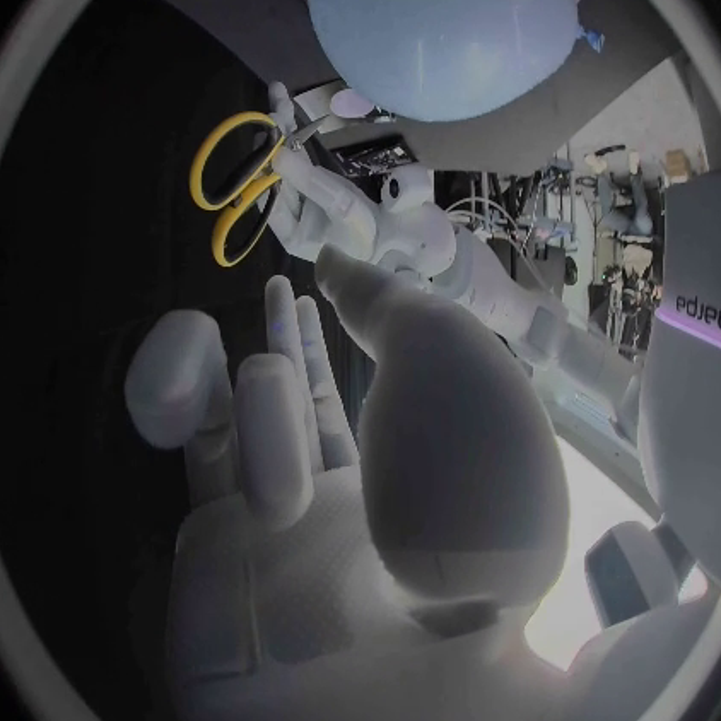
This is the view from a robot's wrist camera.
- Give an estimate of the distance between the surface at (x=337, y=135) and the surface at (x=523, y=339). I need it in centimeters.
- 53.1 centimeters.
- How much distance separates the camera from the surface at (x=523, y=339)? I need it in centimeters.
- 36.1 centimeters.
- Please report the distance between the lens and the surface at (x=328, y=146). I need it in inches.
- 18.6 inches.
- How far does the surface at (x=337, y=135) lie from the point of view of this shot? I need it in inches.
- 17.1 inches.
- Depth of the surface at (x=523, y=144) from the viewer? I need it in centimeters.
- 37.1 centimeters.
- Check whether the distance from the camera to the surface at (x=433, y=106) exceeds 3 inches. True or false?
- True.
